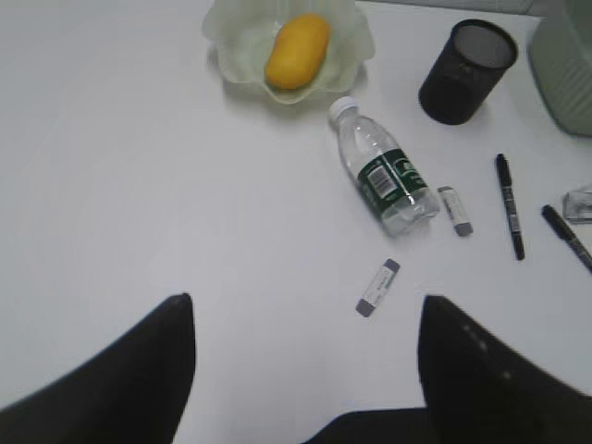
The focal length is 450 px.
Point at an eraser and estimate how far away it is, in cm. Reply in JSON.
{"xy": [377, 289], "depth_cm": 46.2}
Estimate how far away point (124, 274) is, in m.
0.443
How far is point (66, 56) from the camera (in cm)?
56.0
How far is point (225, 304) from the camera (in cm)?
44.2
